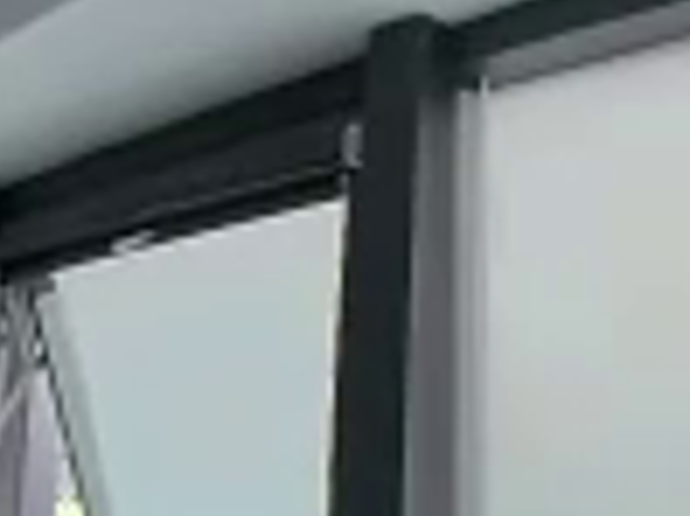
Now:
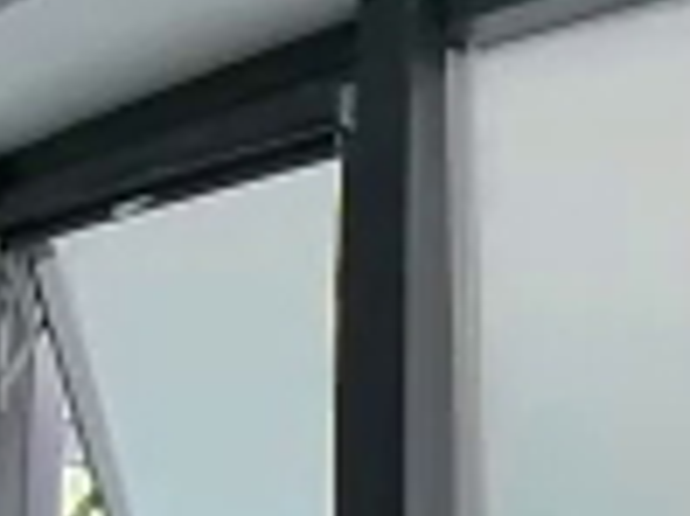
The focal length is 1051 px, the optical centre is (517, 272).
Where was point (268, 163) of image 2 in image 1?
[272, 201]
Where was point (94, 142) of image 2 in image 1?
[97, 176]
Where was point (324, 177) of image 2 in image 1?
[327, 216]
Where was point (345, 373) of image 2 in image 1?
[342, 418]
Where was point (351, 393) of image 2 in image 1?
[348, 440]
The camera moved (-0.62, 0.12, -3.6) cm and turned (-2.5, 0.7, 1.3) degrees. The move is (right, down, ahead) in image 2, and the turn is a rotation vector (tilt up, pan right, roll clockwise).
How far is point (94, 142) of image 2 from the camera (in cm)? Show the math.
In image 1: (97, 176)
Lens distortion: too large to triangulate
Depth ≈ 145.3 cm
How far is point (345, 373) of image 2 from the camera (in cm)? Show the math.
In image 1: (342, 418)
Lens distortion: small
With the camera's turn undone = (342, 418) rotated by (2.5, -0.7, -1.3) degrees = (333, 376)
Parallax in x = 333 − 345 = -12 px
Pixels from centre = 333 − 517 = -184 px
Depth = (focal length × move right − pixels from centre × move ahead) ÷ parallax = (1051 × (-0.62) − (-184) × (-3.6)) ÷ (-12) = (-651.62 − 662.4) ÷ (-12) = -1314.02 ÷ (-12) = 109.5 cm
